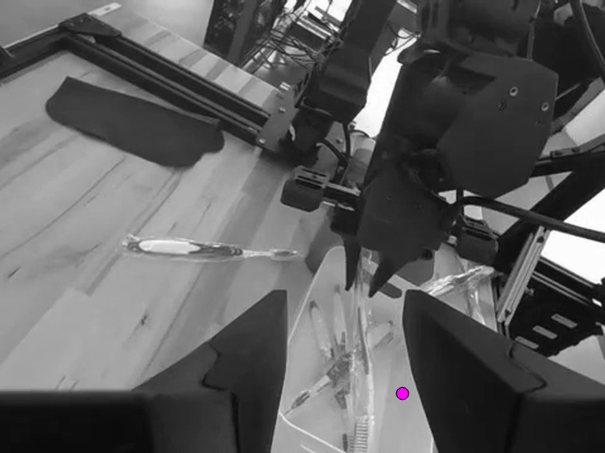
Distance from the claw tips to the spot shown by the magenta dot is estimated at 36.8cm.
